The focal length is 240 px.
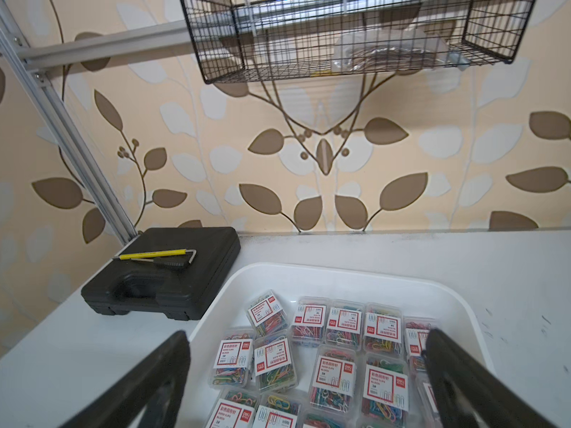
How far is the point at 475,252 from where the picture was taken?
44.2 centimetres

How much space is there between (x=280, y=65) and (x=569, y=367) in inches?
22.83

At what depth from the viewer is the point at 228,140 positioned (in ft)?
1.778

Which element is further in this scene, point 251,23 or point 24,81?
point 24,81

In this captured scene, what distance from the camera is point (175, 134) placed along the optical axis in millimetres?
566

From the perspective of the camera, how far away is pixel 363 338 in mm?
332

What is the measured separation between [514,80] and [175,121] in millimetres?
653

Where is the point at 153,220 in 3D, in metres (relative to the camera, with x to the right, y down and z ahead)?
(-0.375, 0.017, 0.721)

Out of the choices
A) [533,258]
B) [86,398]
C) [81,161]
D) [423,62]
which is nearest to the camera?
[423,62]

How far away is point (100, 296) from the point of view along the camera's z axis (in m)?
0.470

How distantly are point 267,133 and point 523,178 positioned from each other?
526 millimetres

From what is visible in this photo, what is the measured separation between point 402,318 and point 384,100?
1.159 feet

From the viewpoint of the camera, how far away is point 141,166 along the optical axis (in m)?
0.634

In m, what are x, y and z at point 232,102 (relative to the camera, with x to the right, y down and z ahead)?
(-0.107, -0.213, 0.497)

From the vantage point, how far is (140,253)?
53.4 cm

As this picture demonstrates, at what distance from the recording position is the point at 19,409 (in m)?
0.384

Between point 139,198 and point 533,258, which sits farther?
point 139,198

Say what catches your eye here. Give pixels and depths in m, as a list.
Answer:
- storage box (364, 285): 0.368 m
